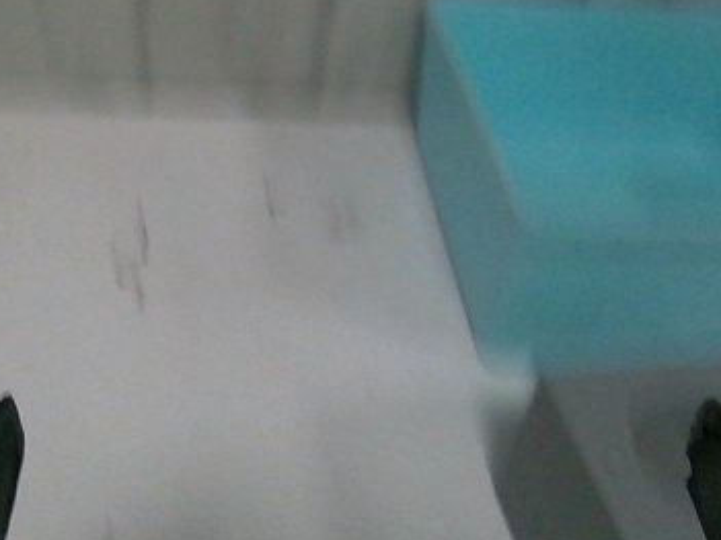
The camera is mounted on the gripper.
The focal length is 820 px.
The photo places the spot at pixel (x=420, y=179) at a depth of 0.54 m.
The z-distance from the camera to the spot at pixel (x=290, y=387) is 0.40 m.
Looking through the camera, the spot at pixel (x=196, y=237) is about 0.47 m away.
In this image, the depth of the spot at pixel (x=126, y=389) is roughly 0.39 m.
